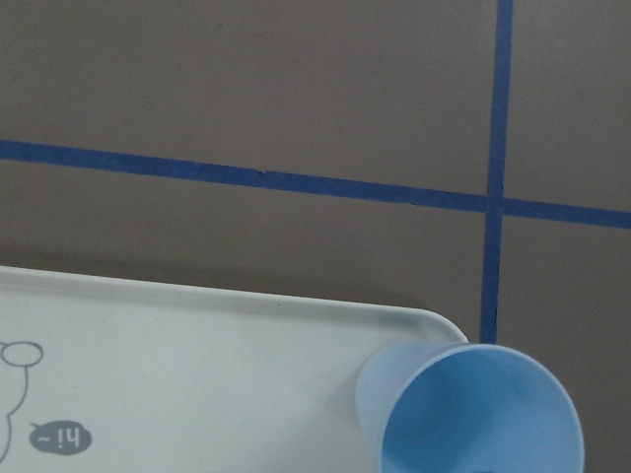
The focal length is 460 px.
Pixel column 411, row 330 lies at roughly 10 inches from the camera.
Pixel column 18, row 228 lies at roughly 9 inches from the camera.
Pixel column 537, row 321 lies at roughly 10 inches from the camera.
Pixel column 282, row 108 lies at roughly 10 inches from the camera.
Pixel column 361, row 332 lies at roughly 10 inches from the camera.
